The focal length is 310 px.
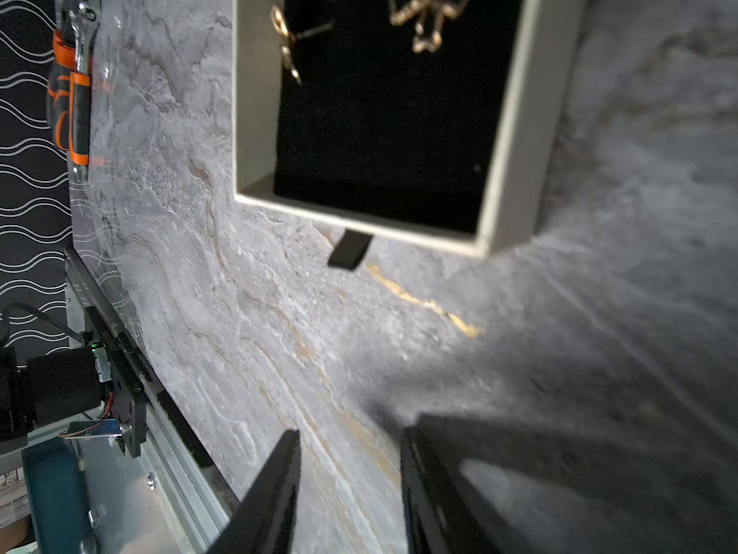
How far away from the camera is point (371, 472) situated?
0.367 feet

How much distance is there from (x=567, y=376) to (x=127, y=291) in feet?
1.157

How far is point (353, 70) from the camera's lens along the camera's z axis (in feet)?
0.247

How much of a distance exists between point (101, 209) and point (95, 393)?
0.586 feet

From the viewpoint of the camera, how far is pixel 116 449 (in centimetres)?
37.1

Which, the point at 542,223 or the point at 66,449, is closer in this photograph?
the point at 542,223

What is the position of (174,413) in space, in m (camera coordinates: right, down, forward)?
(-0.158, 0.103, 0.245)

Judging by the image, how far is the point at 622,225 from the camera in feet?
0.206

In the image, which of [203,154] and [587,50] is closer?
[587,50]

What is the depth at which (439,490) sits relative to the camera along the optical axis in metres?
0.069

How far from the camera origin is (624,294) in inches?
2.51

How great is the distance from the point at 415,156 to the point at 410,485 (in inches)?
3.17

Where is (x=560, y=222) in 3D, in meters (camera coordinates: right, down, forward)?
(0.041, -0.011, 0.069)

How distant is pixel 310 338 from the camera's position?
12.5 cm

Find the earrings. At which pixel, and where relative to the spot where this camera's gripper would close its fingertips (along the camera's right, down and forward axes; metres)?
(288, 43), offset (-0.017, -0.106, -0.018)

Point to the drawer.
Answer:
[515, 143]

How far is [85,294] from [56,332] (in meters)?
0.200

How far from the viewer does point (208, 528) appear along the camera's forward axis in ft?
0.698

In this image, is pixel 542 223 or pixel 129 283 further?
pixel 129 283
